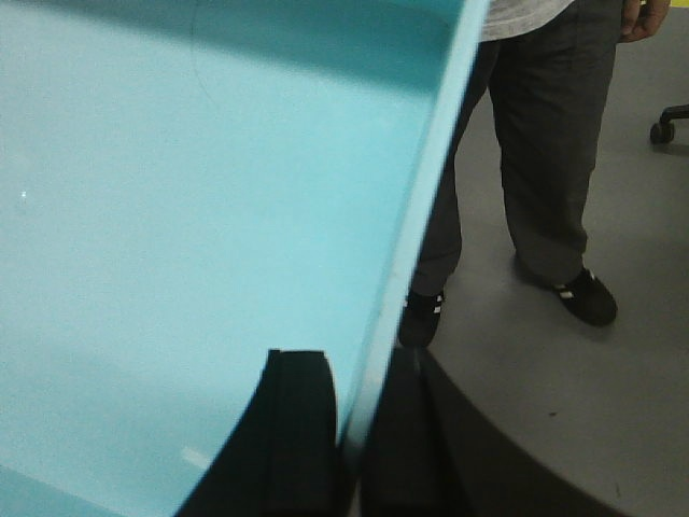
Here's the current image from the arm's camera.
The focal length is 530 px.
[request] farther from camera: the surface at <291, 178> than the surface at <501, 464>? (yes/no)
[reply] Yes.
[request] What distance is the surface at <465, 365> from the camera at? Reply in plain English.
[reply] It's roughly 1240 mm from the lens.
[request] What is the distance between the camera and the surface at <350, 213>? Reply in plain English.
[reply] It's about 203 mm away.
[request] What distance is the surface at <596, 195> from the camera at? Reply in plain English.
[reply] Roughly 1454 mm from the viewpoint.
